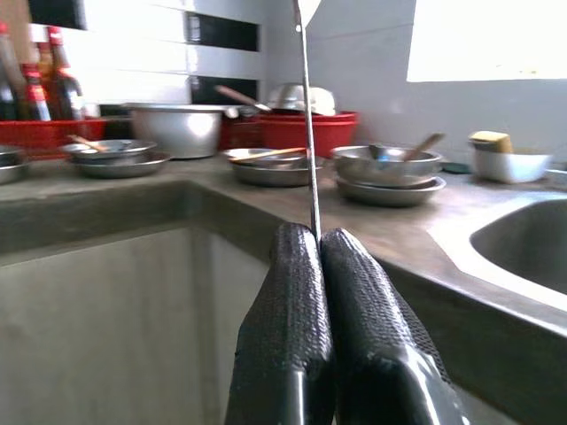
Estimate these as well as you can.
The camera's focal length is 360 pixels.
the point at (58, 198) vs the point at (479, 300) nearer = point at (479, 300)
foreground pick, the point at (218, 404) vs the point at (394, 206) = point at (394, 206)
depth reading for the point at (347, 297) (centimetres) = 6.8
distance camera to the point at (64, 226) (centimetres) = 51.1
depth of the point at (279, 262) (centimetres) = 7.6
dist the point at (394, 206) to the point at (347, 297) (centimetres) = 42.9
